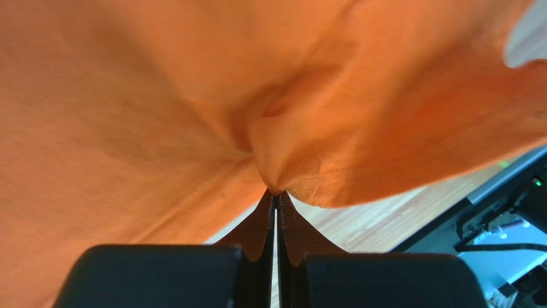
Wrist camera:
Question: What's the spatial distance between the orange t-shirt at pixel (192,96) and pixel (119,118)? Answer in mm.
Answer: Around 31 mm.

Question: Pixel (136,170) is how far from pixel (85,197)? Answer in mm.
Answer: Around 26 mm, point to point.

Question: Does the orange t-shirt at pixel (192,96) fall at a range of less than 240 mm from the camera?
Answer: Yes.

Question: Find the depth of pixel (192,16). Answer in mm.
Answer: About 102 mm.

